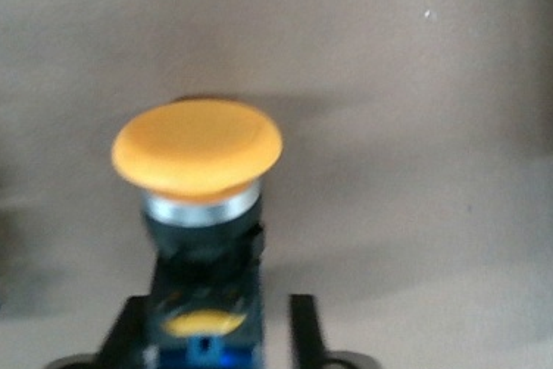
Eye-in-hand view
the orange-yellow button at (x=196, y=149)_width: 38 mm.
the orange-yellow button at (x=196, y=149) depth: 126 mm.
